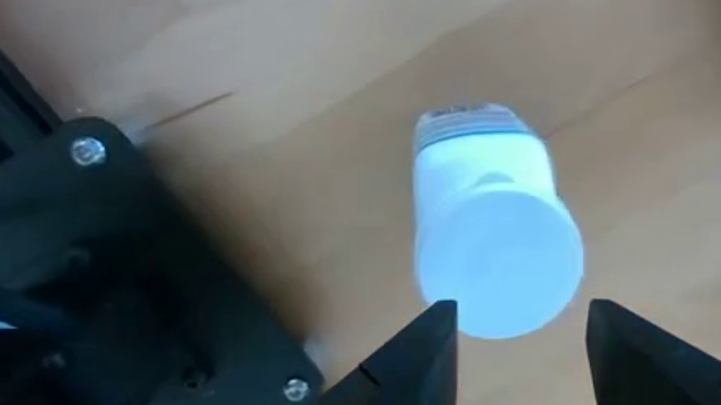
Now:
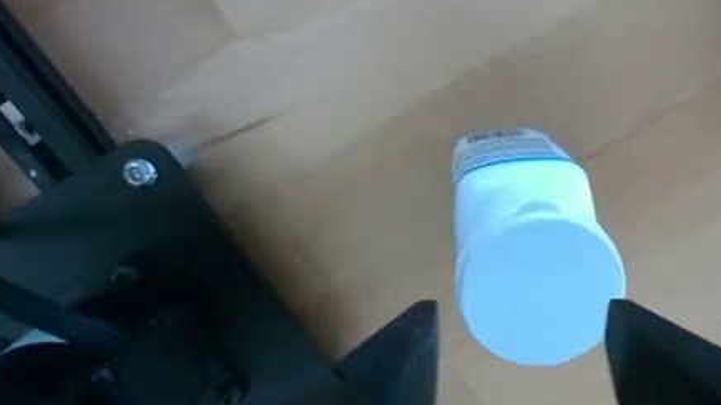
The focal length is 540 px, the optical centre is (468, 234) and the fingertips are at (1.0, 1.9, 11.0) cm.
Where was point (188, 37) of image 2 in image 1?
[136, 9]
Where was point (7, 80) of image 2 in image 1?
out of view
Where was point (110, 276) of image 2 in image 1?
[62, 259]
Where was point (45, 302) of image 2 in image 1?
out of view
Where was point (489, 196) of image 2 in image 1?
[446, 170]
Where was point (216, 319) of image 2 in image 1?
[176, 302]
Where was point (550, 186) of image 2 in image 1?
[509, 160]
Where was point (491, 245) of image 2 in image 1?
[449, 220]
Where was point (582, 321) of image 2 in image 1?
[543, 293]
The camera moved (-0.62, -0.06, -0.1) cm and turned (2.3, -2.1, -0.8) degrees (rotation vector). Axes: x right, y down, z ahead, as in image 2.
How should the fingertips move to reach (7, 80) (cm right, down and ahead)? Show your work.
Match in image 1: out of view, so can't triangulate
Estimated depth ~ 16.9 cm
Right of the camera ~ -14.7 cm
Down from the camera ~ -4.9 cm
Offset = (right, down, depth) - fingertips = (-14.7, -4.9, 16.9) - (1.0, 1.9, 11.0) = (-15.7, -6.8, 5.9) cm
Would the fingertips close on that exact spot? no
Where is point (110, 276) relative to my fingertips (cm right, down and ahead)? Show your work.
Match in image 1: (62, 259)
Lens distortion: small, but the parallax is too slight for a reliable depth
Estimated depth ~ 17.8 cm
Right of the camera ~ -12.0 cm
Down from the camera ~ 1.4 cm
Offset = (right, down, depth) - fingertips = (-12.0, 1.4, 17.8) - (1.0, 1.9, 11.0) = (-13.0, -0.5, 6.8) cm
Would the fingertips close on that exact spot? no
